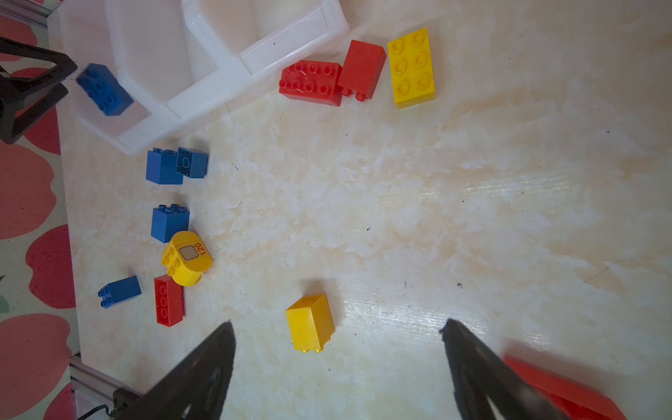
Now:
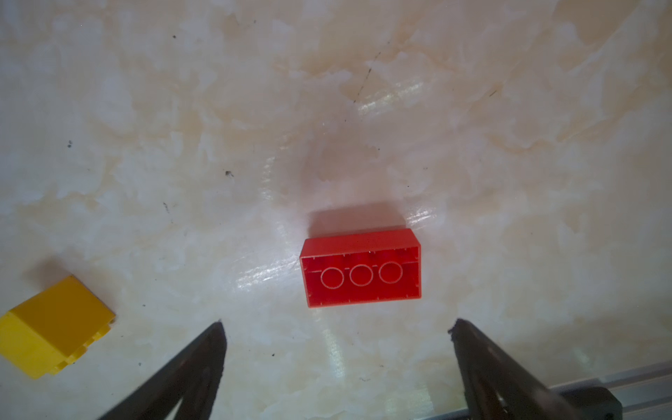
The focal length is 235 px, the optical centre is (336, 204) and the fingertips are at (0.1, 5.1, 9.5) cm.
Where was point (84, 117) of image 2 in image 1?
[385, 219]
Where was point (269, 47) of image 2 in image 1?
[526, 227]
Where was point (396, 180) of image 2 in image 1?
[605, 352]
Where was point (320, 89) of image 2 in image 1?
[557, 264]
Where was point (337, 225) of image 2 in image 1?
[534, 359]
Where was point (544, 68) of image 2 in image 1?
out of view
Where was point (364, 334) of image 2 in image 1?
out of view
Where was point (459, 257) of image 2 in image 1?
out of view
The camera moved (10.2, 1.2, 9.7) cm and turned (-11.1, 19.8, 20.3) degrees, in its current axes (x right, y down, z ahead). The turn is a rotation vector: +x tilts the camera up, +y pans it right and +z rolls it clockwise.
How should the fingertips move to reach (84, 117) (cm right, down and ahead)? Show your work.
Match in image 1: (385, 219)
Lens distortion: small
With the camera's turn undone = (385, 219) rotated by (11.1, -19.8, -20.3) degrees = (298, 170)
Disparity in x = 298 − 84 = 214 px
Pixels from centre = 298 − 336 = -38 px
Depth = (focal length × move right − pixels from centre × move ahead) / disparity = (235 × 10.2 − (-38) × 9.7) / 214 = (2397 − (-368.6)) / 214 = 2765.6 / 214 = 12.9 cm
Right of the camera ≈ -13.9 cm
Down from the camera ≈ -4.5 cm
From the fingertips = (right, down, depth) − fingertips = (-13.9, -4.5, 12.9) − (0.1, 5.1, 9.5) = (-14.0, -9.6, 3.4) cm
Would the fingertips close on that exact spot? no
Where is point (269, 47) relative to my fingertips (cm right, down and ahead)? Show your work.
Match in image 1: (526, 227)
Lens distortion: small
With the camera's turn undone = (526, 227) rotated by (11.1, -19.8, -20.3) degrees = (411, 138)
Disparity in x = 411 − 269 = 142 px
Pixels from centre = 411 − 336 = 75 px
Depth = (focal length × move right − pixels from centre × move ahead) / disparity = (235 × 10.2 − 75 × 9.7) / 142 = (2397 − 727.5) / 142 = 1669.5 / 142 = 11.8 cm
Right of the camera ≈ -3.4 cm
Down from the camera ≈ -7.4 cm
From the fingertips = (right, down, depth) − fingertips = (-3.4, -7.4, 11.8) − (0.1, 5.1, 9.5) = (-3.5, -12.5, 2.3) cm
Would the fingertips close on that exact spot? no
